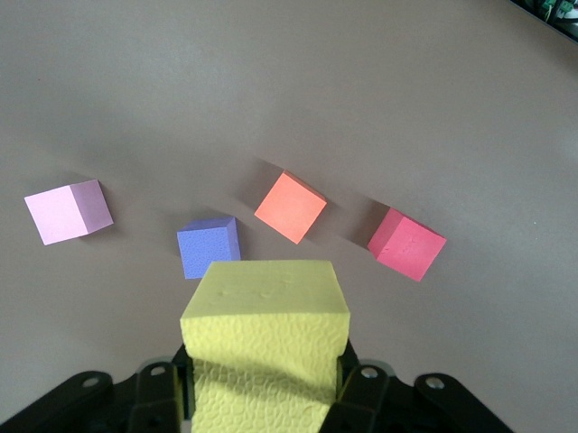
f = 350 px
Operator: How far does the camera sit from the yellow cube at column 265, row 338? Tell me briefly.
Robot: I'd say 123 mm.
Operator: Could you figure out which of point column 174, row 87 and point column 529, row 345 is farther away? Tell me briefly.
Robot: Point column 529, row 345 is farther.
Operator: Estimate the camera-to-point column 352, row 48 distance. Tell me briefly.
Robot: That's 420 mm.
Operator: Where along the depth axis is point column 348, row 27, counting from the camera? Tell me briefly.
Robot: Roughly 415 mm.
